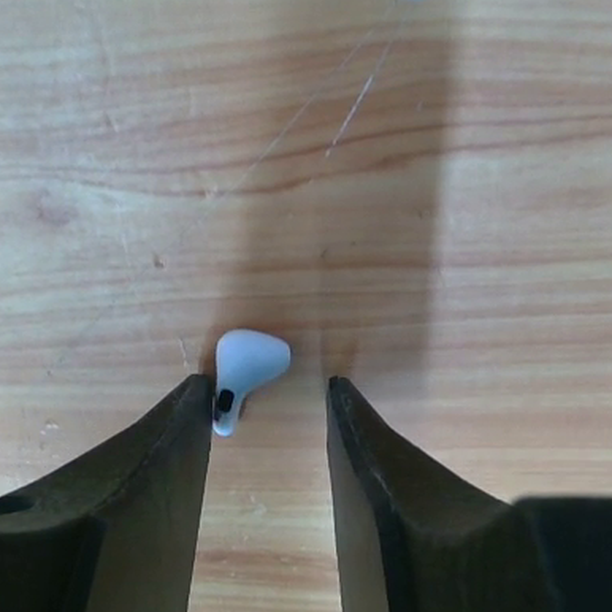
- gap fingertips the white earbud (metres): 0.01
